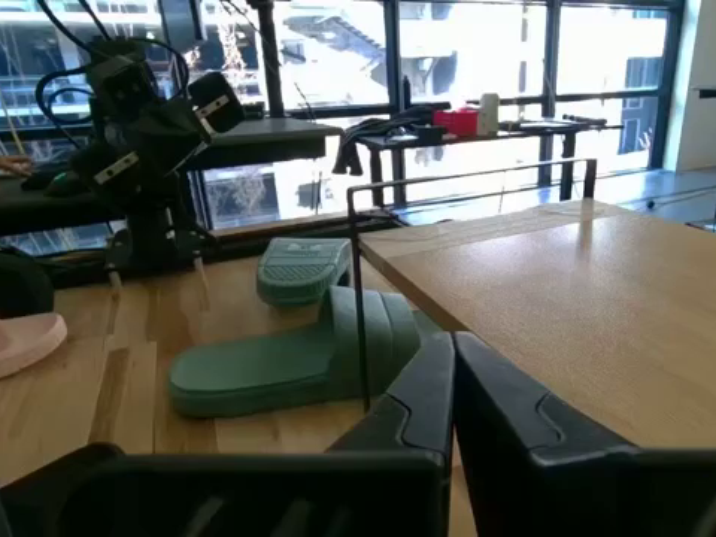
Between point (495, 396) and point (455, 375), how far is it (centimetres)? 1.4
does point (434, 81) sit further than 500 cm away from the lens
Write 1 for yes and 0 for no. 0
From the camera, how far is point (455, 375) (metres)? 0.085
